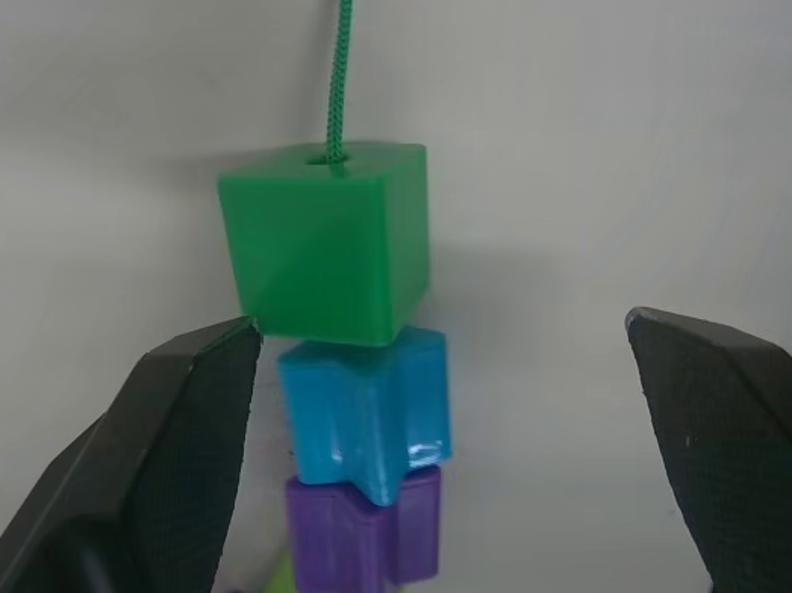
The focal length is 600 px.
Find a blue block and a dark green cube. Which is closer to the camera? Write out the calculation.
Blue block: pixel (365, 412), depth ~ 11.8 cm
Dark green cube: pixel (327, 238), depth ~ 9.4 cm
Comparison: 9.4 < 11.8
Closer: dark green cube
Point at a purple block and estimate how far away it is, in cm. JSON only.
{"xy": [362, 548], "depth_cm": 12.5}
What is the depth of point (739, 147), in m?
0.124
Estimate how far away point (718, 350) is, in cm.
7.6
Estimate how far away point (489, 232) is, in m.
0.128
